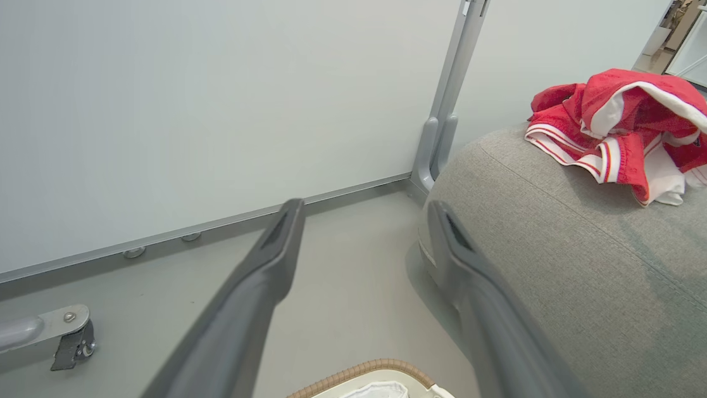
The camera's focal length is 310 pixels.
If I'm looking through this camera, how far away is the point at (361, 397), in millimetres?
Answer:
384
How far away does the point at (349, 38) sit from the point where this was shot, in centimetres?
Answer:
53.2
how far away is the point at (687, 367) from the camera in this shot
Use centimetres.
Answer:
27.2
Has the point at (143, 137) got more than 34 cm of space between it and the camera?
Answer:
yes
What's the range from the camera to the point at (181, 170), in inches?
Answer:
20.5
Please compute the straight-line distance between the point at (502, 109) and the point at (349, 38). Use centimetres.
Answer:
57.4
